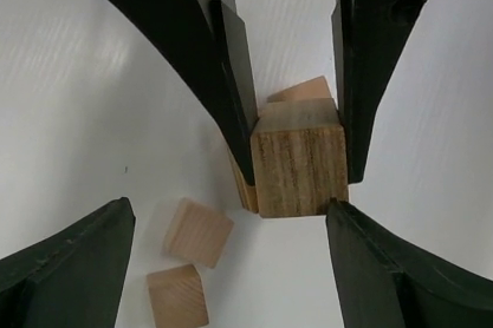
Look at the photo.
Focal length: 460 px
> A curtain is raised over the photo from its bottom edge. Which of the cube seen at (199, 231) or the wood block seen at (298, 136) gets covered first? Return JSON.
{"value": "the cube"}
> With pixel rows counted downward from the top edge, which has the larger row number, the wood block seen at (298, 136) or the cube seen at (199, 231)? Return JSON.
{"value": "the cube"}
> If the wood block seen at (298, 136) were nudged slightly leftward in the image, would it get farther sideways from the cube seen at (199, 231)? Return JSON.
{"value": "no"}
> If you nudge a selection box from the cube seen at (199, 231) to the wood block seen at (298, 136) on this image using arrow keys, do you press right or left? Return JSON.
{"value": "right"}
